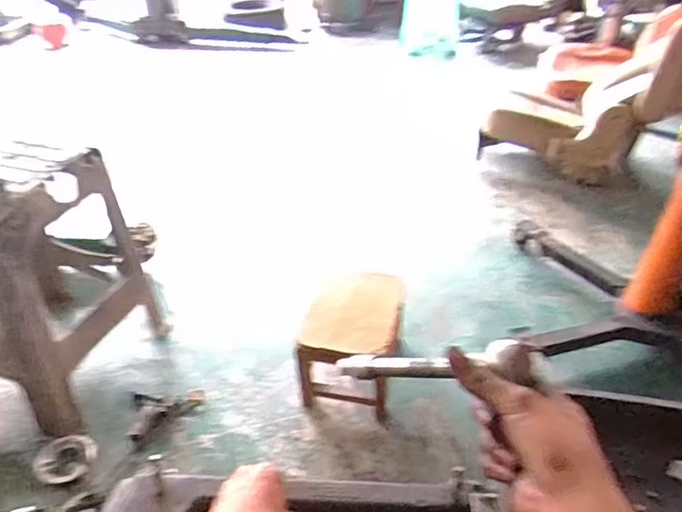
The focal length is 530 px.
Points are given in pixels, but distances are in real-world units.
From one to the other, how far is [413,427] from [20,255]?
3.413 ft

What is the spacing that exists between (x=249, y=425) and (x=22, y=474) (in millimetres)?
551

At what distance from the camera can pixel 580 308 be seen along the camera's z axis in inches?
83.89

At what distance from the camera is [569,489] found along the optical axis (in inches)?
11.92

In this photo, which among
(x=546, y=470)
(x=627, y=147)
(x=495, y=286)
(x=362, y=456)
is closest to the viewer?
(x=546, y=470)

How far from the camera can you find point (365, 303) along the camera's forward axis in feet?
4.857

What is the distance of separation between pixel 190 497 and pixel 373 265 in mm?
1845

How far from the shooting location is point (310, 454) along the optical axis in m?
1.329

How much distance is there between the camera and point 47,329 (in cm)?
122.9

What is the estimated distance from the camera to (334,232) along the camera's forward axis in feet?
8.615

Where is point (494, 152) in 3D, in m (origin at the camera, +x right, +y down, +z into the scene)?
(0.749, -0.507, 2.619)

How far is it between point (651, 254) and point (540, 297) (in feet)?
1.196

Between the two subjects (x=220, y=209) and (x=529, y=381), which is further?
(x=220, y=209)

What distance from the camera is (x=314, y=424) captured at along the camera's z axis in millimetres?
1452

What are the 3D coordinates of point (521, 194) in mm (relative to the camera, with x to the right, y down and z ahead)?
(781, -269, 2335)

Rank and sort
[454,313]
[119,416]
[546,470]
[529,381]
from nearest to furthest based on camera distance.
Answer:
[546,470] → [529,381] → [119,416] → [454,313]

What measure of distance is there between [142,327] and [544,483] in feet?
5.215

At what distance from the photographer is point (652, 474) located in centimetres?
148.8

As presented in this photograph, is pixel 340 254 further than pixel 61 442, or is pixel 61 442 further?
pixel 340 254

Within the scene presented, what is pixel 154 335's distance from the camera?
5.535 ft

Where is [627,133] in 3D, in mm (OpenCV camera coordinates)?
(1255, -539, 2382)

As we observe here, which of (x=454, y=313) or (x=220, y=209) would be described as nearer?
(x=454, y=313)

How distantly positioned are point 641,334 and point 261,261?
64.99 inches
